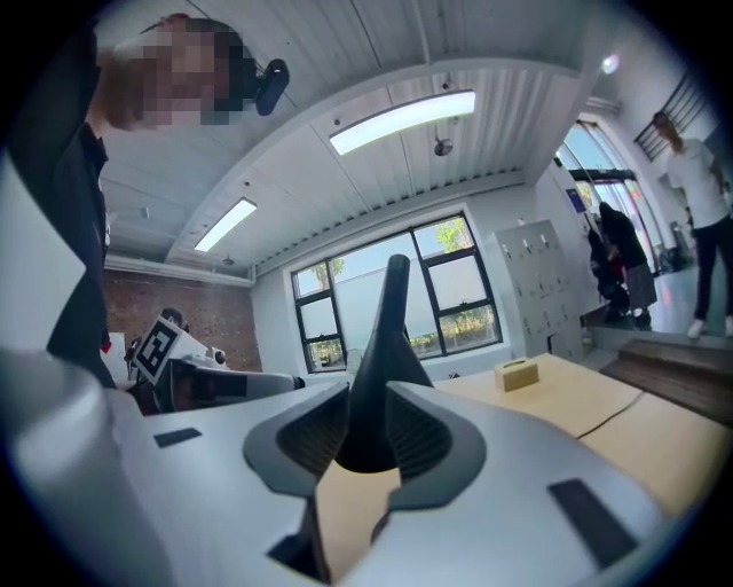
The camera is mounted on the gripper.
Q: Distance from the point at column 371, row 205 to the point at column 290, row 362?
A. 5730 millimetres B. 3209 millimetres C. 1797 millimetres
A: B
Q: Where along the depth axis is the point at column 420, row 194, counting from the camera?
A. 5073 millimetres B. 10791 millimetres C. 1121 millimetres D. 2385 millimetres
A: D
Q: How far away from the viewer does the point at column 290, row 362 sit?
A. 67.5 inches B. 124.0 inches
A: B
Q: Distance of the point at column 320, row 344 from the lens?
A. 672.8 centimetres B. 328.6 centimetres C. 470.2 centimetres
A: B
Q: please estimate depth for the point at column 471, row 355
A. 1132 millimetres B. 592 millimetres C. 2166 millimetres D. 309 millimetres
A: C
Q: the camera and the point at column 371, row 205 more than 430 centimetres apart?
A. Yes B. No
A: B
